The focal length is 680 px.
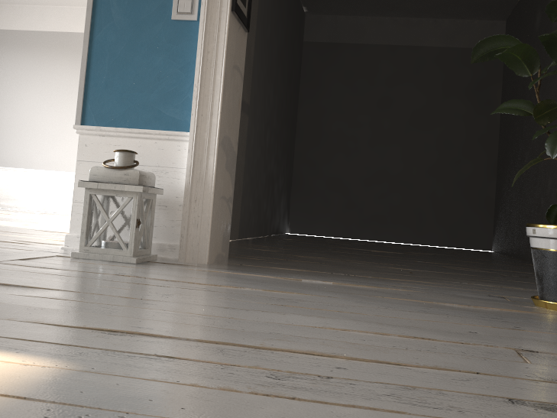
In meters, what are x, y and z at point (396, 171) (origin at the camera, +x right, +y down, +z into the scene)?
(1.56, -0.49, 8.91)

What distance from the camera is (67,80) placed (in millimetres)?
9613

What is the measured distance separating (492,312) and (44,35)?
900 cm

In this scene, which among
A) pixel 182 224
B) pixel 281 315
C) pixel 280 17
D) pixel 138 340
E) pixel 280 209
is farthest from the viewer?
pixel 280 209

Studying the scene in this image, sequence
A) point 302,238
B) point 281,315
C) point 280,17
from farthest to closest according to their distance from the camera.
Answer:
1. point 302,238
2. point 280,17
3. point 281,315

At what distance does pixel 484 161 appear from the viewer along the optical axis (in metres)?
8.75

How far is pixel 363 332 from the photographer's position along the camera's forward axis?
5.16 ft

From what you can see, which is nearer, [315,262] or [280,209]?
[315,262]

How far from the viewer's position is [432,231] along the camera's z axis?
8.83 metres

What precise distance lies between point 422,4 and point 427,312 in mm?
7028

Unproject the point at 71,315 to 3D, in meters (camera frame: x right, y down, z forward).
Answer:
(-0.44, 0.23, 1.46)

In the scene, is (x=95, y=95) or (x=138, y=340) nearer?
(x=138, y=340)

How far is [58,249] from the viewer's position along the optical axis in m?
3.17

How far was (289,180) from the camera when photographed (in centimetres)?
881

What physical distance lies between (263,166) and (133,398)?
600 centimetres

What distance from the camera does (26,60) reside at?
9712 millimetres

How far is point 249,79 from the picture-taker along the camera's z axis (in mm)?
5789

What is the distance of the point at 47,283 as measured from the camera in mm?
1968

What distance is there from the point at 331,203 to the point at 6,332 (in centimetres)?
789

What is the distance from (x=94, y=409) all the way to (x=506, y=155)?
7.90m

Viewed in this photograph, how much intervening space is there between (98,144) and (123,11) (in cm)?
65

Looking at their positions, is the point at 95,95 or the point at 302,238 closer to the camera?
the point at 95,95

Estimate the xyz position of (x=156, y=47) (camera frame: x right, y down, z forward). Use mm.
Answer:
(-579, -764, 3159)
